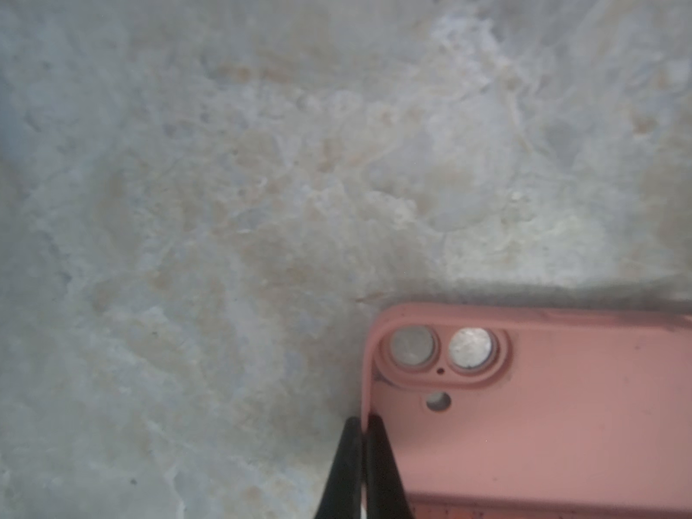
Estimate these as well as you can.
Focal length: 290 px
1. the depth at the surface at <502, 492>? A rough figure will do.
Approximately 10 centimeters.
2. Please tell me the depth of the surface at <569, 52> as seen from the camera. A rough figure will do.
Approximately 7 centimeters.
3. Looking at this photo, what's the depth of the surface at <352, 64>? A rough figure will do.
Approximately 7 centimeters.
4. How far back from the lens is the surface at <437, 181>? A rough figure will do.
Approximately 8 centimeters.
